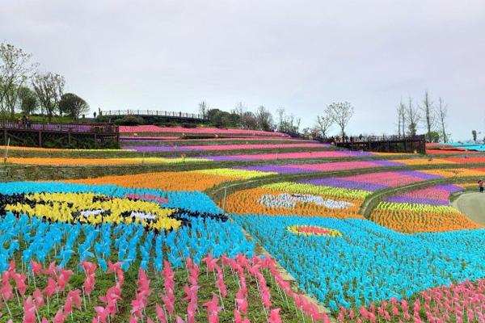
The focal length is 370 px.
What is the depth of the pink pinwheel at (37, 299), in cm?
331.6
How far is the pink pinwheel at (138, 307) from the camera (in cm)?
340.7
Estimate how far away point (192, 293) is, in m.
3.557
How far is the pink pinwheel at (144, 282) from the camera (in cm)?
381.1
